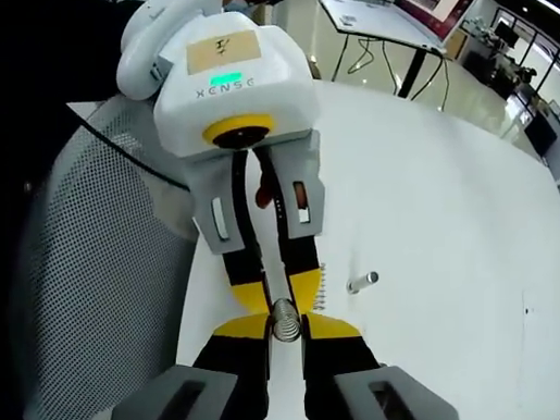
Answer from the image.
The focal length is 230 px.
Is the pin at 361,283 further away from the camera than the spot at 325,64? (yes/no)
no
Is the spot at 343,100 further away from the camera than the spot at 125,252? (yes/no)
yes
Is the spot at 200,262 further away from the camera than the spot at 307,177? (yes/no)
yes
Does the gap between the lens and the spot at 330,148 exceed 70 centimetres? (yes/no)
no
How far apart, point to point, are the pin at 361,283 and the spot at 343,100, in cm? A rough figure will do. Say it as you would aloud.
thirty-six centimetres
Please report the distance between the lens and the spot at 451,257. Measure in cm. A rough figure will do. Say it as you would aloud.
twenty-six centimetres
